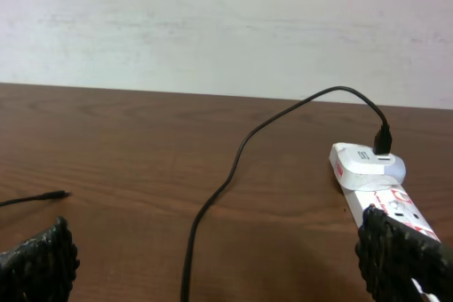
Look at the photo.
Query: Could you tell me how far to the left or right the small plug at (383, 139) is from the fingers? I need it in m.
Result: Right by 0.198 m.
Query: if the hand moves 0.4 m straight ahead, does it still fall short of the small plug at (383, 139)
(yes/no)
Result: No.
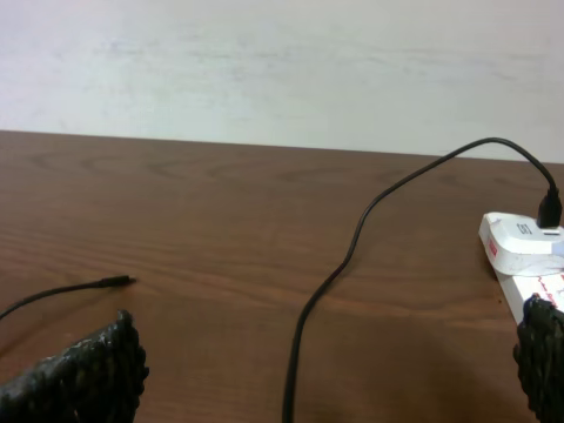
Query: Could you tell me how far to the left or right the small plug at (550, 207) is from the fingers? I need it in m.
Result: Right by 0.198 m.
